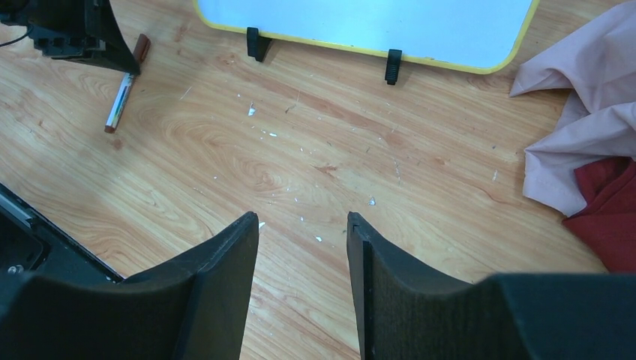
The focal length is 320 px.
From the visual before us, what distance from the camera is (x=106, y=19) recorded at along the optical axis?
0.354 m

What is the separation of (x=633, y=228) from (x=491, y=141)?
123mm

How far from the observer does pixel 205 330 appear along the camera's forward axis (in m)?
0.079

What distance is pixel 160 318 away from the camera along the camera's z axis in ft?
0.185

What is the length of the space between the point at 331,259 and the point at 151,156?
0.792ft

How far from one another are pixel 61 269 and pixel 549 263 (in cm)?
48.6

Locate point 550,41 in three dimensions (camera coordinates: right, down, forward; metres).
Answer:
(0.245, -0.142, 0.331)

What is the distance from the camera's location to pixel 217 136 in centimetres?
36.8

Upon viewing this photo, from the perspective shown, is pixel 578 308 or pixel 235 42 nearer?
pixel 578 308

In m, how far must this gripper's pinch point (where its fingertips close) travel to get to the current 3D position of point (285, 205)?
0.182

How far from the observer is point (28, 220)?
1.210 feet

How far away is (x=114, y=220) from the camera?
0.359 m

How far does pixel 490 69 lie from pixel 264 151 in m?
0.238

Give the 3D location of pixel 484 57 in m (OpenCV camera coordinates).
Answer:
(0.158, -0.113, 0.298)

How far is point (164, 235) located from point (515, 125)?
1.229 ft

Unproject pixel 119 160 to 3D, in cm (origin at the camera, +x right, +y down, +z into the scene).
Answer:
(-23.4, -2.1, 38.2)

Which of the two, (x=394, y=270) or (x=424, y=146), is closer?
(x=394, y=270)

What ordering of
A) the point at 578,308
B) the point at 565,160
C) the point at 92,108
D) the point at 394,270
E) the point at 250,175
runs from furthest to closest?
the point at 92,108 → the point at 250,175 → the point at 565,160 → the point at 394,270 → the point at 578,308

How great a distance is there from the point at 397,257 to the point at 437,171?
239mm

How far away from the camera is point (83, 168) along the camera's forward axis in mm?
388

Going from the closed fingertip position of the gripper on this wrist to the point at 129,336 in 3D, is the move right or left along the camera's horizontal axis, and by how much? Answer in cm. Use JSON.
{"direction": "left", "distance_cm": 2.5}

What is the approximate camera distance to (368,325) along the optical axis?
0.093 m

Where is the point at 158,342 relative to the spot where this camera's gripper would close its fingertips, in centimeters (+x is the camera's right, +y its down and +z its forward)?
(-2.3, 1.1, -9.0)

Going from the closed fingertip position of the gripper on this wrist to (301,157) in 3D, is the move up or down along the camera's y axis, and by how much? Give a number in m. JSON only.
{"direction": "up", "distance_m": 0.041}

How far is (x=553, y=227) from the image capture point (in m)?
0.279

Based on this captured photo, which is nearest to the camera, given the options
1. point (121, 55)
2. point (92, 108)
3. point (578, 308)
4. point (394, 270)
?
point (578, 308)
